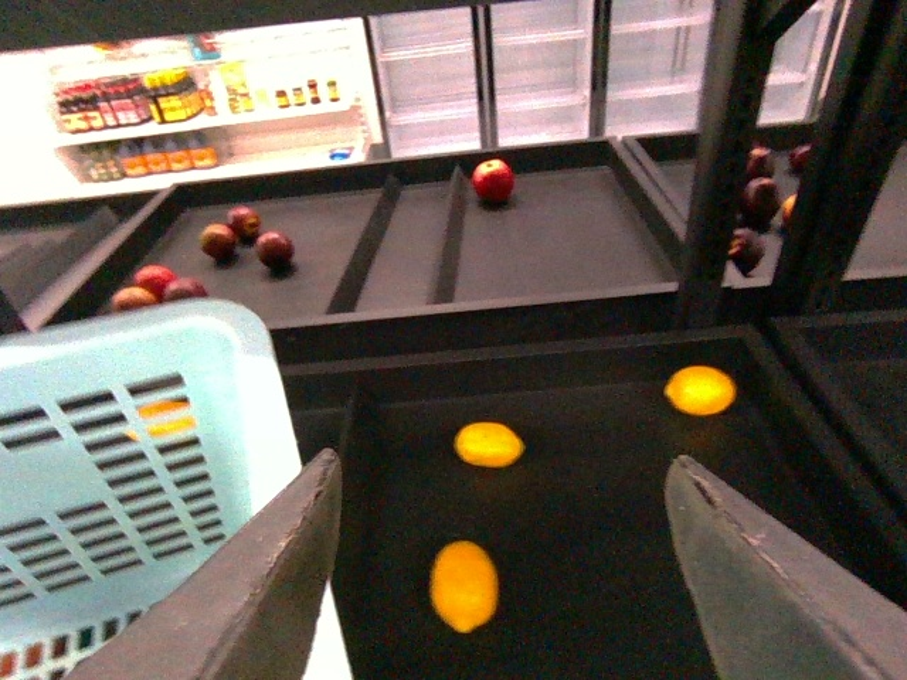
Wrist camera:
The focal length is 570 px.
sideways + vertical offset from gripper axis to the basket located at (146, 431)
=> Go 0.172 m left and 0.119 m down.
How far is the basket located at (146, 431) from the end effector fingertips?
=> Something like 0.263 m.
